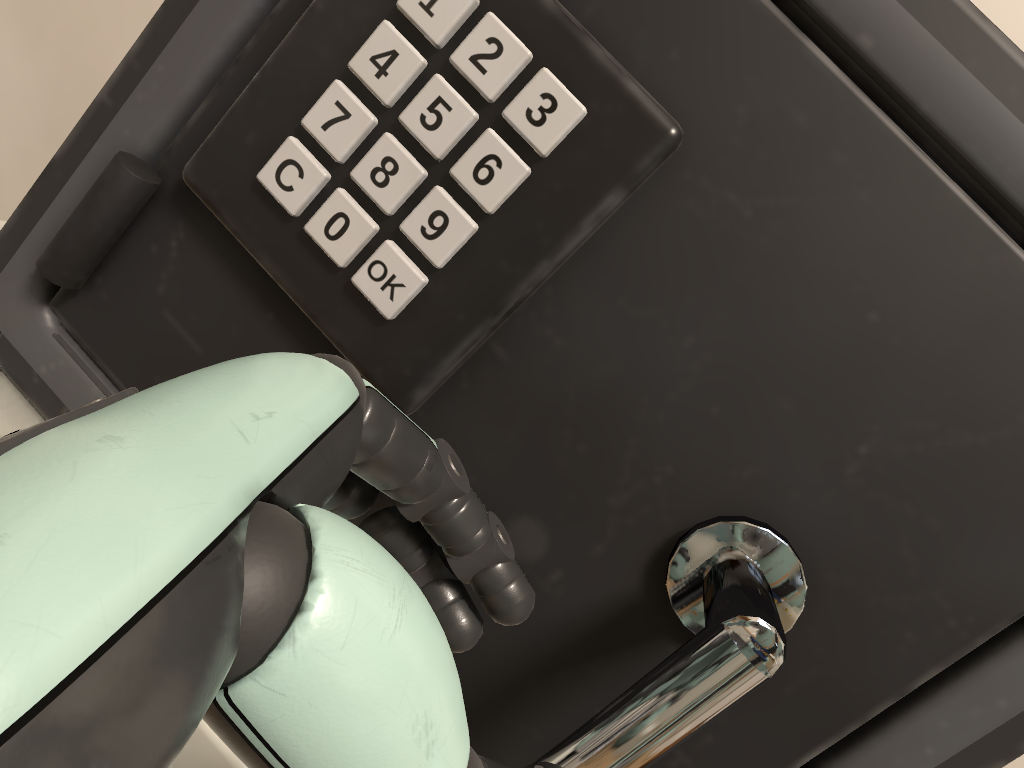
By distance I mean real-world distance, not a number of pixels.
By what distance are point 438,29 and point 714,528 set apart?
163 millimetres

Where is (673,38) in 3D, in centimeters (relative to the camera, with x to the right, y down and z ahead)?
(4.5, -9.7, 20.1)

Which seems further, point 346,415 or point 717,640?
point 717,640

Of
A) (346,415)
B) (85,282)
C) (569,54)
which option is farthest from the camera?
(85,282)

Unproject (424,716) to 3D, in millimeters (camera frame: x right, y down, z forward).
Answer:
(-11, 43, 92)

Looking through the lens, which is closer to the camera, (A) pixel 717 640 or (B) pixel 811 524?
(A) pixel 717 640

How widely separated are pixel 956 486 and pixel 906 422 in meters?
0.02

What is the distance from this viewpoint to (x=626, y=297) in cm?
21.3

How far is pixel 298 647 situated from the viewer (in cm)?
8.2

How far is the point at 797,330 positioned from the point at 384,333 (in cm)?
12.2

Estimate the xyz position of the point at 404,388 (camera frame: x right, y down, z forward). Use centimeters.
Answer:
(-3.3, 0.1, 22.1)

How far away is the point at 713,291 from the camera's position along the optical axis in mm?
207

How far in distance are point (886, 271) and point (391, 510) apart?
0.488ft

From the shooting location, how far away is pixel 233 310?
9.55 inches

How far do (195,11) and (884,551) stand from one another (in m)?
0.27

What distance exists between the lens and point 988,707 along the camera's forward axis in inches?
7.94

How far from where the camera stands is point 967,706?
0.665ft

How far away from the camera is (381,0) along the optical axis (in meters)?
0.21

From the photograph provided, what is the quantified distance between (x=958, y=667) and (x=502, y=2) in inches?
9.04

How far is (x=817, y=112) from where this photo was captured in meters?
0.20

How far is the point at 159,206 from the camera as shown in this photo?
244 mm

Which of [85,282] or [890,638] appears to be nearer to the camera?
[890,638]

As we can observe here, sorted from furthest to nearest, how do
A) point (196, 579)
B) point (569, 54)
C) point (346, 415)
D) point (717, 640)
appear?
1. point (569, 54)
2. point (717, 640)
3. point (346, 415)
4. point (196, 579)
